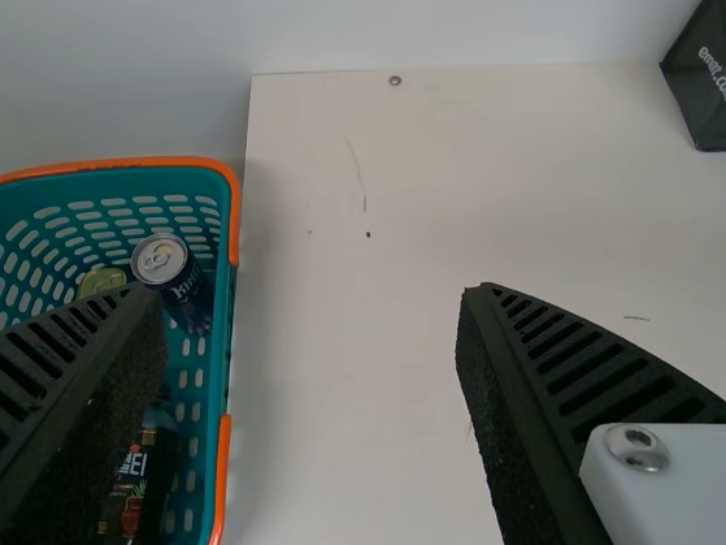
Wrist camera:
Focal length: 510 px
### Kindly provide the distance between the can seen at <178, 272> and the coffee bottle seen at <134, 488>. (in cm) No need to be exact.
approximately 21 cm

### I want to know how far the spot at pixel <366, 415> is from the camera. (in cm) No need to be exact.
approximately 43 cm

### What is the depth value of the coffee bottle seen at <134, 488>, in cm? No need to be exact.
approximately 47 cm

### how far away is the can seen at <178, 272> from the camera in this shot
(in cm) No need to be exact.
approximately 47 cm

### The spot at pixel <238, 386> — depth, in cm? No need to be exact.
approximately 44 cm

